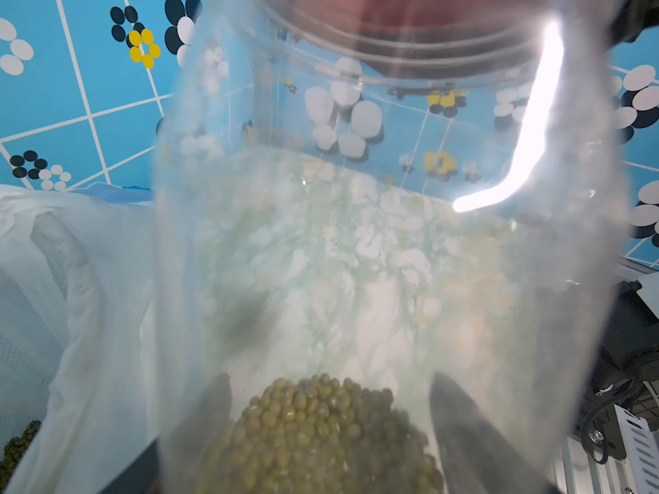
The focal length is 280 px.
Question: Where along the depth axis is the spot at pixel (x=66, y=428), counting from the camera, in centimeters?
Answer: The depth is 8.8 centimeters.

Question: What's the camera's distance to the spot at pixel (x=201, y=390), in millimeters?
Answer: About 71 millimeters from the camera.

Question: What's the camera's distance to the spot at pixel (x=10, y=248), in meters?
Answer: Somewhere near 0.137 meters.

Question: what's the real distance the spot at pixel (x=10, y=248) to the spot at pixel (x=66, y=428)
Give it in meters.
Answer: Roughly 0.107 meters.

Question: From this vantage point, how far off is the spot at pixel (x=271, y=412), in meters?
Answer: The depth is 0.082 meters.

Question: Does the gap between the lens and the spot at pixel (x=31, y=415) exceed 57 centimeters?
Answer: nope

